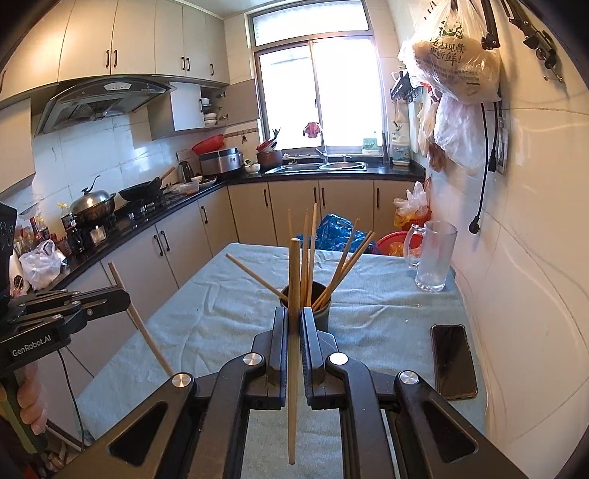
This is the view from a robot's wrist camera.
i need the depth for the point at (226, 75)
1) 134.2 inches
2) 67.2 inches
2)

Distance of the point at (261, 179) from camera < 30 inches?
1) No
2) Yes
1)

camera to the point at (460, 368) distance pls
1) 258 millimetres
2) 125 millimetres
1)

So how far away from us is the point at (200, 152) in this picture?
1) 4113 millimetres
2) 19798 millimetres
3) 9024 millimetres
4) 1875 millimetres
4)

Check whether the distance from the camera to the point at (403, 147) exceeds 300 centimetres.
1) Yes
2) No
2)

